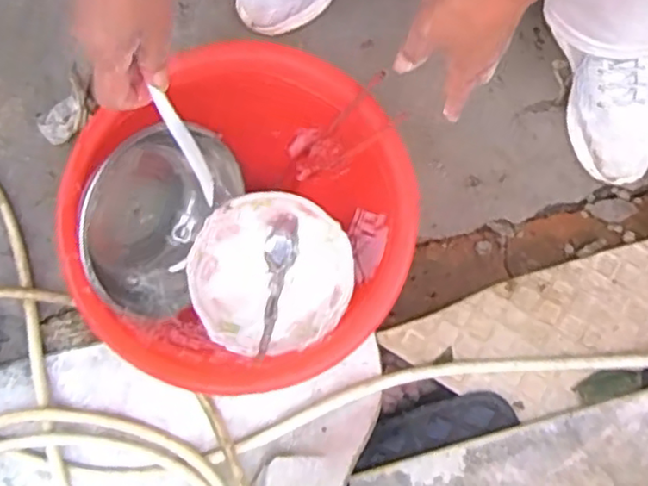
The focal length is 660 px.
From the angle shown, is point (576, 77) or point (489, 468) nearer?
point (489, 468)

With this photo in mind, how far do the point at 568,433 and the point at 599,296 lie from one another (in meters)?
0.161

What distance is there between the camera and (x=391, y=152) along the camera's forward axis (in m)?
0.690

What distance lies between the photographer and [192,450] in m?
0.755

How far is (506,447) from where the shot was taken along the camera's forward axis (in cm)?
72.3

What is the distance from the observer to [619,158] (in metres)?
0.778

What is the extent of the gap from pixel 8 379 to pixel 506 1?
2.151 feet

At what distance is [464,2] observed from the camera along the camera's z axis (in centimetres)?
43.8

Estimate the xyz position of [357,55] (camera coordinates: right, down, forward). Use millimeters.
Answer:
(42, -235, 832)

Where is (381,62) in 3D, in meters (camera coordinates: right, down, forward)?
(0.072, -0.225, 0.829)

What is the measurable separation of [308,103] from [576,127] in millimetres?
331

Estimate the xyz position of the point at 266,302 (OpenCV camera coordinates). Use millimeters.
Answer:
(-63, 65, 726)

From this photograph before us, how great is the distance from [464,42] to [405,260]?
0.843 ft

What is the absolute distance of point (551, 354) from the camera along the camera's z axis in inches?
29.83

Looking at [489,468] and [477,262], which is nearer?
[489,468]

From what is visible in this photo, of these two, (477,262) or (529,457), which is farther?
(477,262)

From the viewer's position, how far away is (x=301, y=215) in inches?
28.45

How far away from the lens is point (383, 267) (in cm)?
67.5

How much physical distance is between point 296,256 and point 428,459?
0.264 m

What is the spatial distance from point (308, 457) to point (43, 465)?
0.944 feet

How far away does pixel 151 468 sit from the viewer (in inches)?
29.40
